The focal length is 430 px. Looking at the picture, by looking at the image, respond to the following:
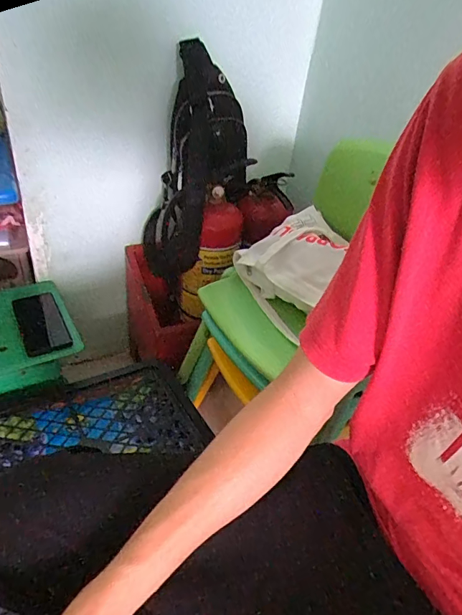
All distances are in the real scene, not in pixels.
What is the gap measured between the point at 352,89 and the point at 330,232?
1.980 feet

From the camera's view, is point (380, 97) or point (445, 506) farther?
point (380, 97)

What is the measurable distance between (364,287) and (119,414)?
24.10 inches

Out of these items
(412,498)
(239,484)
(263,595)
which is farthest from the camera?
(263,595)

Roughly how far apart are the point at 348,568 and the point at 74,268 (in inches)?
32.25

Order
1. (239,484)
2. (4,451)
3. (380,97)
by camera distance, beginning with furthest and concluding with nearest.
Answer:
(380,97) > (4,451) > (239,484)

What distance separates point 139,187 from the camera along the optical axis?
1.133 meters

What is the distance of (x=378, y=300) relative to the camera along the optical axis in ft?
1.027

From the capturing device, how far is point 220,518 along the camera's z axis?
0.344m

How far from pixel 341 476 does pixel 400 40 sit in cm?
118.7

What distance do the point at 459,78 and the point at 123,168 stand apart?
2.860ft

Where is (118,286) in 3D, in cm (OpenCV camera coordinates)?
(-28.9, -5.5, 110.3)

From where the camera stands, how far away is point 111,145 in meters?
0.879

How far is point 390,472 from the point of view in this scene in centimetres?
40.2

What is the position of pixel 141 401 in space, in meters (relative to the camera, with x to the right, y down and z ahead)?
(-0.174, 0.183, 0.836)

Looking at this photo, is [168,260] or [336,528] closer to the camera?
[336,528]

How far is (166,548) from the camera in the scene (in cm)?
31.6

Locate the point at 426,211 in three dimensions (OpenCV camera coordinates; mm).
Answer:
(123, -61, 269)

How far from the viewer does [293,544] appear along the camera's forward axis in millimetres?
467

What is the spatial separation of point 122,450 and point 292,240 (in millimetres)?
461

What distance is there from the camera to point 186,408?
840mm

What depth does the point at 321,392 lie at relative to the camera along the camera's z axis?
0.381m

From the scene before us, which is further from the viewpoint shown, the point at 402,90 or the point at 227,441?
the point at 402,90
